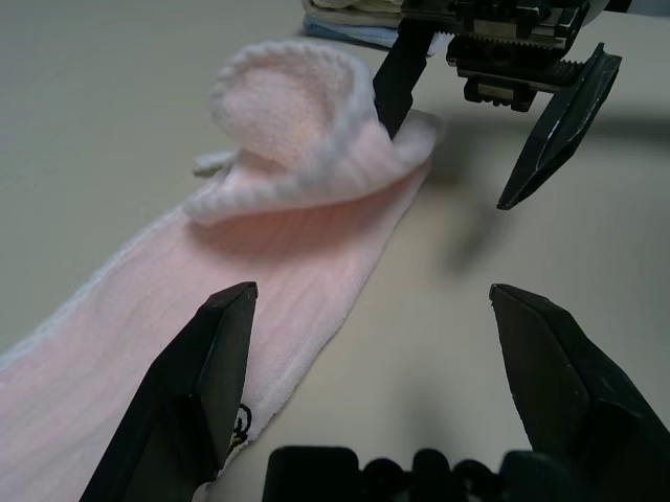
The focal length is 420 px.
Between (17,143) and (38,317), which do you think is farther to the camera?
(17,143)

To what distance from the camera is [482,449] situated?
167 mm

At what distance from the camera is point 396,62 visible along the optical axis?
8.81 inches

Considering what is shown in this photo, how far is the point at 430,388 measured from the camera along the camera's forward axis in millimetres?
185

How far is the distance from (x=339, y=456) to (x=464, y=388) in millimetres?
136

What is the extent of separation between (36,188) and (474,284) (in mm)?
290

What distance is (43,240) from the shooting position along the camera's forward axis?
0.798 feet

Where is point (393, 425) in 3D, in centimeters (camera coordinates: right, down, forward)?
(2.4, 7.1, 17.3)

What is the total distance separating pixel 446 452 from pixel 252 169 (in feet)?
0.593

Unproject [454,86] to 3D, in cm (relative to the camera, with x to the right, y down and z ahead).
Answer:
(11.8, -16.8, 40.5)

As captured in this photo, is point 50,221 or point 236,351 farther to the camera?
point 50,221

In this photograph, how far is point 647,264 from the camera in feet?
0.792

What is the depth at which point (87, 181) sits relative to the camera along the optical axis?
0.934 feet

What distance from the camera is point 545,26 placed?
0.188 metres

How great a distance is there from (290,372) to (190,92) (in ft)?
1.023

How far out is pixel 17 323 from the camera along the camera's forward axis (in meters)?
0.202

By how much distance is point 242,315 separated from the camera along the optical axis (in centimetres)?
10.7

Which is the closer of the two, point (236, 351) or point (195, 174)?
point (236, 351)

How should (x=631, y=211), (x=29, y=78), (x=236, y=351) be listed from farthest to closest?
1. (x=29, y=78)
2. (x=631, y=211)
3. (x=236, y=351)

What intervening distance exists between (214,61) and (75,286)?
31.7 centimetres

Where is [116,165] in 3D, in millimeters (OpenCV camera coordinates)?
(-158, -66, 298)

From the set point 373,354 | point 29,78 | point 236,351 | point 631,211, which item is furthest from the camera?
point 29,78
